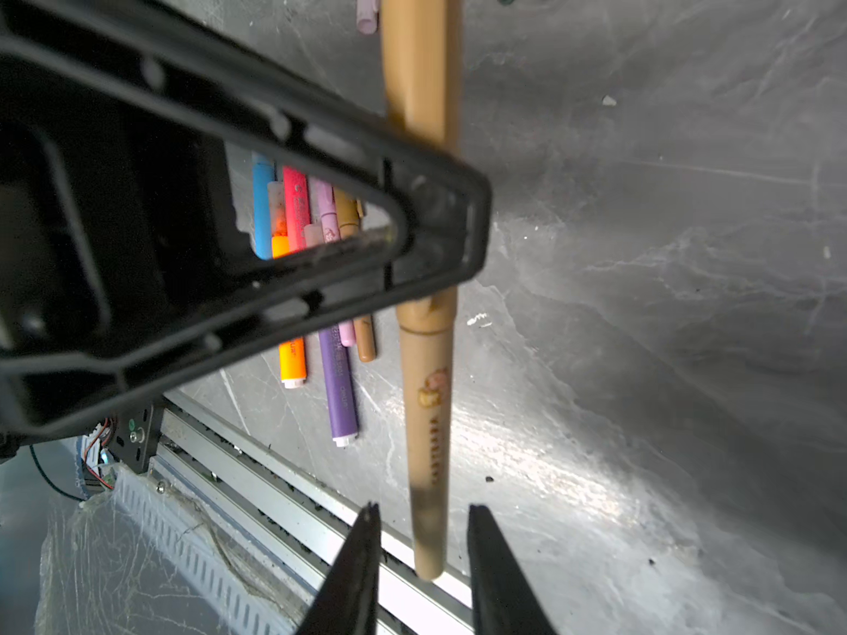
Prompt: Setting something down next to the tan pen seen at (431, 407) but not between the orange pen seen at (291, 362) and the tan pen seen at (431, 407), which side of the tan pen seen at (431, 407) should it go, left or right?
[A] right
[B] left
Response: A

Prompt: A person faces the camera. To push the tan pen seen at (431, 407) toward the orange pen seen at (291, 362), which way should they slide it, their left or right?
[A] left
[B] right
Response: B

Prompt: If a flash went off at the camera, which object would its light reach last, the orange pen seen at (291, 362) or the tan pen seen at (431, 407)?
[A] the orange pen
[B] the tan pen
Response: A

